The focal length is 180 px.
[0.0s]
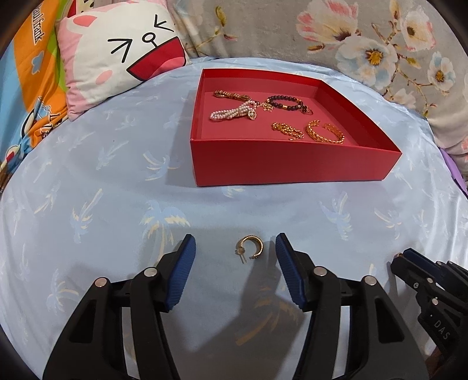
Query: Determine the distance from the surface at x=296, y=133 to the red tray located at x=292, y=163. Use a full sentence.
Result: A straight line from the surface at x=296, y=133 to the red tray located at x=292, y=163 would be 4.0 in long.
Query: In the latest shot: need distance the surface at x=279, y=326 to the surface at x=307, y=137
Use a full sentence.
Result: In the real scene, the surface at x=279, y=326 and the surface at x=307, y=137 are separated by 8.6 in, point to point.
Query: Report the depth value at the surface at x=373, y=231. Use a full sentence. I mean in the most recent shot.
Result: Relative to the camera, the surface at x=373, y=231 sits at a depth of 5.4 in.
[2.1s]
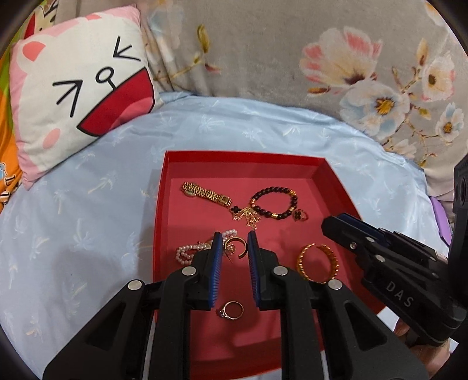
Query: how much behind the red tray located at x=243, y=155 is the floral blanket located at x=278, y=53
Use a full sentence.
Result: From the camera, the floral blanket located at x=278, y=53 is more distant than the red tray located at x=243, y=155 by 2.4 in.
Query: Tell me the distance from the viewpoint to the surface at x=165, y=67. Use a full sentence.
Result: From where the picture was taken, the surface at x=165, y=67 is about 14.1 in away.
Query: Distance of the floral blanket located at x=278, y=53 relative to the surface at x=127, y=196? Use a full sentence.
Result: The surface at x=127, y=196 and the floral blanket located at x=278, y=53 sit about 15.6 in from each other.
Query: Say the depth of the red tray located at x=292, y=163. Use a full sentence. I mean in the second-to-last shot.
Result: The red tray located at x=292, y=163 lies at roughly 5.7 in from the camera.
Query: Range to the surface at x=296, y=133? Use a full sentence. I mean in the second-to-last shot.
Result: The distance between the camera and the surface at x=296, y=133 comes out to 8.9 in.
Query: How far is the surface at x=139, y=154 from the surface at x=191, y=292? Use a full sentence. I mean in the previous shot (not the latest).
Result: The real-world distance between the surface at x=139, y=154 and the surface at x=191, y=292 is approximately 6.2 in.
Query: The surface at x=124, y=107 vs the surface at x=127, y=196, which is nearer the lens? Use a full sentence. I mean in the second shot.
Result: Looking at the surface at x=124, y=107 and the surface at x=127, y=196, what sits nearer the lens is the surface at x=127, y=196.
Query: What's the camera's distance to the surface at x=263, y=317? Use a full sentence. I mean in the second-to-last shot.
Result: The range from the camera to the surface at x=263, y=317 is 3.7 in.
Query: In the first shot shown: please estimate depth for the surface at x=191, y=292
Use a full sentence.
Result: The estimated depth of the surface at x=191, y=292 from the camera is 4.1 in.
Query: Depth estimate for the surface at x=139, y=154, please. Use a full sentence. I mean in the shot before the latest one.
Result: The surface at x=139, y=154 is at a depth of 7.2 in.
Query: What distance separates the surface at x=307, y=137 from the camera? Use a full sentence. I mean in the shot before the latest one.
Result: From where the picture was taken, the surface at x=307, y=137 is about 8.8 in away.
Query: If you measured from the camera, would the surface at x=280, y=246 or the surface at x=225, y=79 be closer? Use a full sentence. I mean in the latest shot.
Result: Between the surface at x=225, y=79 and the surface at x=280, y=246, the nearer to the camera turns out to be the surface at x=280, y=246.
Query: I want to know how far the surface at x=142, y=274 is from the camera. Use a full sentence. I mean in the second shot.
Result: The surface at x=142, y=274 has a depth from the camera of 6.1 in.
